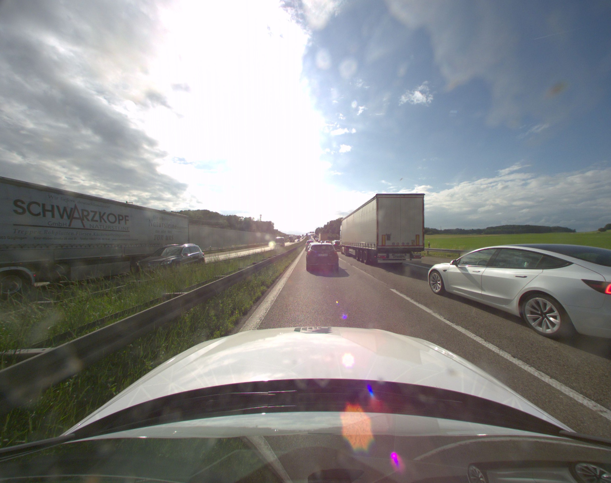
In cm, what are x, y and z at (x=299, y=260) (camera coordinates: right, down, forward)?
(-82, 165, 1893)

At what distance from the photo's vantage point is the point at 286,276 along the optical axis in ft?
32.8

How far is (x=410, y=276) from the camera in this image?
9.70m

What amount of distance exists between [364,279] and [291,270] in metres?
4.38

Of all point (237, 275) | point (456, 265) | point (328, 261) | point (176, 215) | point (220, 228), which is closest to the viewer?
point (456, 265)

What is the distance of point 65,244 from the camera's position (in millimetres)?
9422

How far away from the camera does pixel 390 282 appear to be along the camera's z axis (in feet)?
27.6

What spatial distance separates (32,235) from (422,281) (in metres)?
14.4

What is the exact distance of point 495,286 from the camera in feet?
14.7

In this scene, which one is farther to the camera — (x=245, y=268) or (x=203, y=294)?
(x=245, y=268)

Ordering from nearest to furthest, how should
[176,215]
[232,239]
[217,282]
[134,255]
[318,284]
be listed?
1. [217,282]
2. [318,284]
3. [134,255]
4. [176,215]
5. [232,239]

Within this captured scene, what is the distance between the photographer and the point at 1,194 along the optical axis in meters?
7.52

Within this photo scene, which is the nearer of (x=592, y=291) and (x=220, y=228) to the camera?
(x=592, y=291)

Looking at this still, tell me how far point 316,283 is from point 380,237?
5.70 m

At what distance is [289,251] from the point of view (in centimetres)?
2247

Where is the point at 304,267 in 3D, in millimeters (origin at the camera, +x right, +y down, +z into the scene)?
(-302, 1613, 13644)

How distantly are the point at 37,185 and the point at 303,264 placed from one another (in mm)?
12623

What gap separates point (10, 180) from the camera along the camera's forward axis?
7.79 m

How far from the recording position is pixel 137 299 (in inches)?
150

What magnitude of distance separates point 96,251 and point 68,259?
136 cm

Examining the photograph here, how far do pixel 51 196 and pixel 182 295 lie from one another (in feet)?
32.8

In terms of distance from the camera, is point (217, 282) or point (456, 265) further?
point (456, 265)

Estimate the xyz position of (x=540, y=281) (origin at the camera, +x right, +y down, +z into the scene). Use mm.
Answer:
(3677, 649, 3638)
